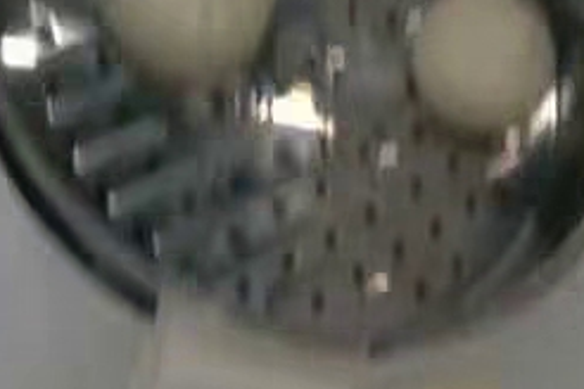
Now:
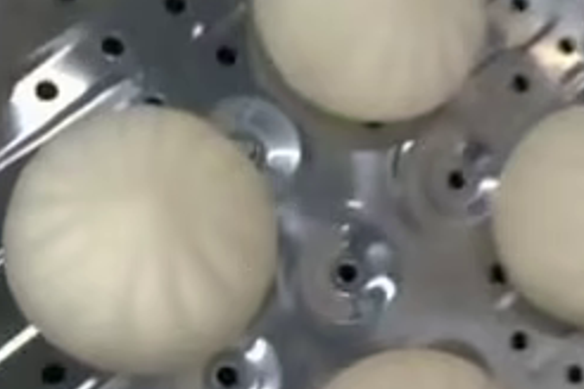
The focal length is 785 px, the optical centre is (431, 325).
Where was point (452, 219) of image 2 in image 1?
[385, 45]
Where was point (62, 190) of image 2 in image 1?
out of view
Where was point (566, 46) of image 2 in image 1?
out of view
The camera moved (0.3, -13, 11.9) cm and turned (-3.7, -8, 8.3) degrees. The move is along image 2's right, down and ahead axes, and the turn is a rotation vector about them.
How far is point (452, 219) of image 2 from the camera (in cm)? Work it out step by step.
Match in image 1: (385, 45)
Lens distortion: small
Without the rotation = (385, 45) rotated by (3.7, 8, -8.3) degrees = (450, -11)
Parallax in y = -11 - 219 = -230 px
Pixels from centre = -11 - 325 = -336 px
Depth = (focal length * move down - pixels from centre * move ahead) / parallax = (785 * (-13) - (-336) * 11.9) / (-230) = (-10205 - (-3998.4)) / (-230) = -6206.6 / (-230) = 27.0 cm
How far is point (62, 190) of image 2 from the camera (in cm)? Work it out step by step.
Match in image 1: out of view, so can't triangulate
Depth ≈ 19.7 cm
